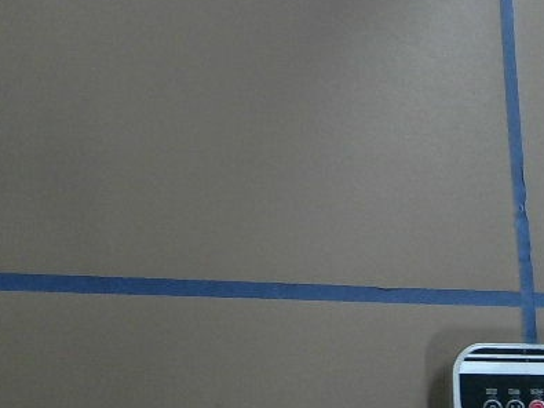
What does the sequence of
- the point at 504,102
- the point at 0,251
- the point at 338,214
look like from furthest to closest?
the point at 504,102, the point at 338,214, the point at 0,251

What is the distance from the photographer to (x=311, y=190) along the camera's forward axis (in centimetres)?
40.7

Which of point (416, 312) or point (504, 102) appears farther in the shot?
point (504, 102)

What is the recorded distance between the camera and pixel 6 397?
1.181 ft

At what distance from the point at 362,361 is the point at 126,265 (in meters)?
0.153

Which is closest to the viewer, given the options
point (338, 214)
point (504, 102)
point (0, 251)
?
point (0, 251)

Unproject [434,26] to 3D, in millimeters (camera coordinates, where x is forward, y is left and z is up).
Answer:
(443, -114, 124)

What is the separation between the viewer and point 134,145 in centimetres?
39.9

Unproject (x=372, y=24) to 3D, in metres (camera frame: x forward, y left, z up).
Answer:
(0.438, -0.069, 0.123)

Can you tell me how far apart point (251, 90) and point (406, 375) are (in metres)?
0.205

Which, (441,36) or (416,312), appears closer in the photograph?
(416,312)

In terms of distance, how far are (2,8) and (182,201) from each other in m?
0.162

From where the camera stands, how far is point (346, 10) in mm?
438

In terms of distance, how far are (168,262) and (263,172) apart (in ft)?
0.264

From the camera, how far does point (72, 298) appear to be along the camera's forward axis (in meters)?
0.375

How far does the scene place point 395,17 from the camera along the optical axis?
1.448ft

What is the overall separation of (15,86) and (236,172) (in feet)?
0.461

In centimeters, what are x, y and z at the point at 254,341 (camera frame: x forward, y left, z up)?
(38.2, 1.1, -8.2)

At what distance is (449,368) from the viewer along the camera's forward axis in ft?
1.286

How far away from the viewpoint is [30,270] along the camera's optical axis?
37.6 cm

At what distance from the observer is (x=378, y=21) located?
43.9 centimetres

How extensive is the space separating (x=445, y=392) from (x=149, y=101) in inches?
10.14

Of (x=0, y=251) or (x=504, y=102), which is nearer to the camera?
(x=0, y=251)
